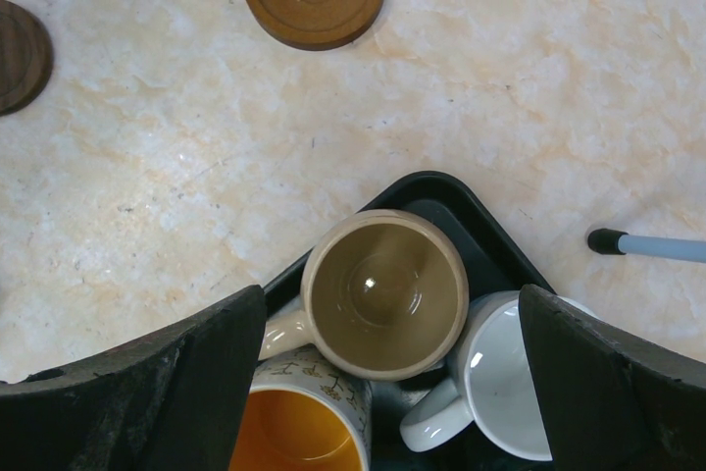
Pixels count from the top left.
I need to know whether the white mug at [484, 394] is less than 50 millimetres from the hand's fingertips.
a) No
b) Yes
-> a
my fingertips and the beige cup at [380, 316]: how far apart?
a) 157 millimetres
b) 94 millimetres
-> a
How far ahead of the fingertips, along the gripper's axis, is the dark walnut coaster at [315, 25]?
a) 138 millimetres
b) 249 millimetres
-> b
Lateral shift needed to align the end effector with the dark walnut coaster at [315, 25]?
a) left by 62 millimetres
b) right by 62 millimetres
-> a
